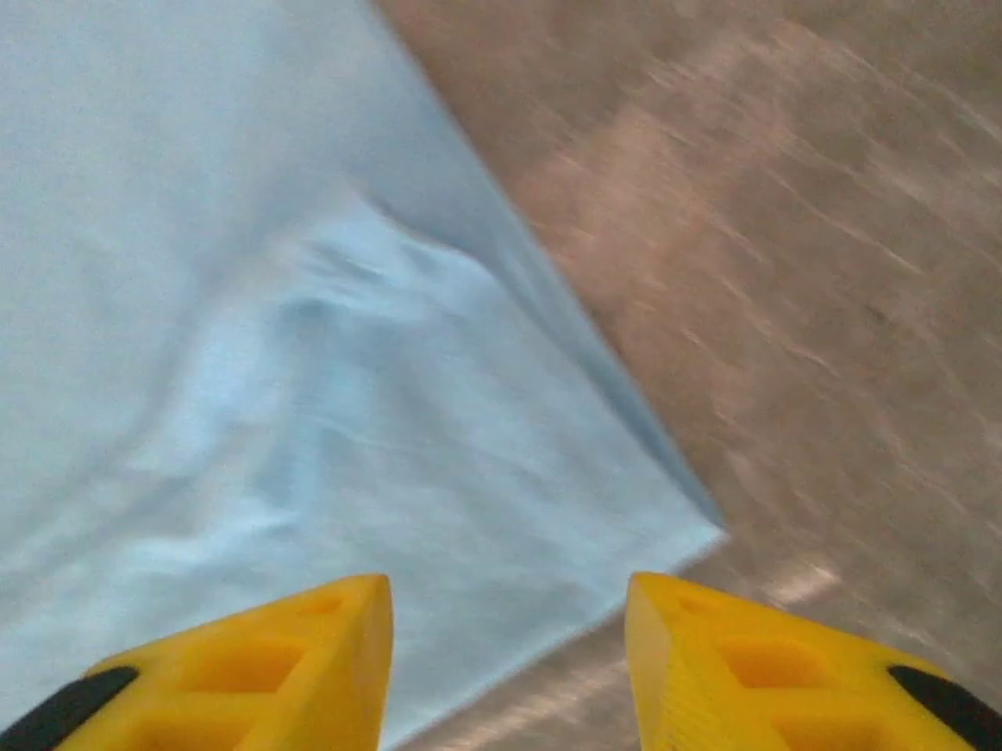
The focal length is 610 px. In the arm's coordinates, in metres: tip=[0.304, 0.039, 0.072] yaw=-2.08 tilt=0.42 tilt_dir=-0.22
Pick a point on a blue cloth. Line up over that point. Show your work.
Blue cloth: at (301, 363)
Spot straight below the gripper: (540, 500)
Error right in the picture ≈ -0.061 m
Error up in the picture ≈ 0.035 m
Picture right, in the arm's axes = (cos(yaw), sin(yaw)) = (cos(-2.08), sin(-2.08)) = (-0.487, -0.873)
Picture up, in the arm's axes = (-sin(yaw), cos(yaw)) = (0.873, -0.487)
Move = error right · picture right + error up · picture up = -0.061 · (-0.487, -0.873) + 0.035 · (0.873, -0.487) = (0.060, 0.036) m
New position = tip + move = (0.304, 0.039) + (0.060, 0.036) = (0.364, 0.075) m
Distance to move = √(0.060² + 0.036²) = 0.070 m
Already lined up (within 0.02 m)? 0.070 ≥ 0.02, so no
